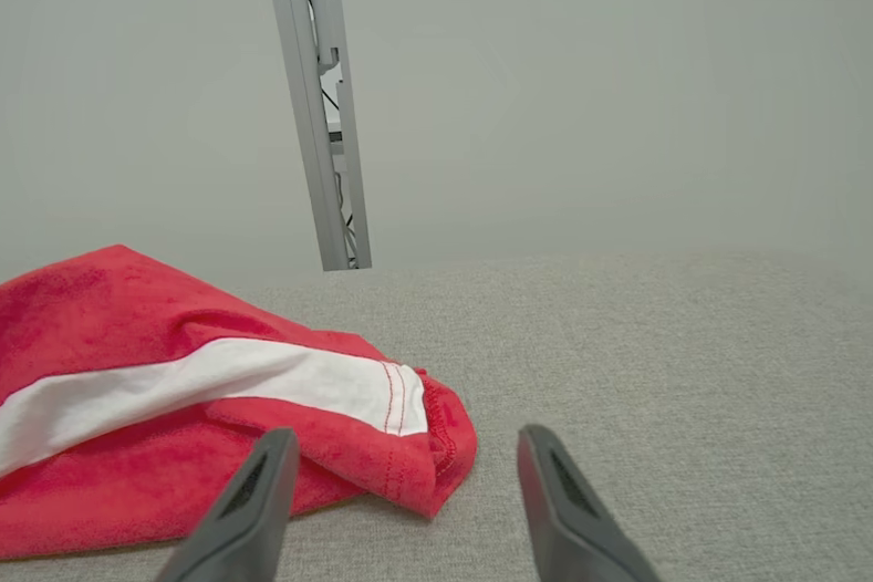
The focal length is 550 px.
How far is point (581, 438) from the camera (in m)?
0.240
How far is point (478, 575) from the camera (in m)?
0.187
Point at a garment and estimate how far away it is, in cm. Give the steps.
Position in the image: (23, 418)
Endpoints: (84, 256), (106, 547)
Apparent span = √((106 − 84)² + (547 − 256)²) = 292 px
True span ≈ 11.4 cm
Depth = focal length × true span / apparent span = 550 × 11.4 / 292 = 21.5 cm
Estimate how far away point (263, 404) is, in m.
0.203
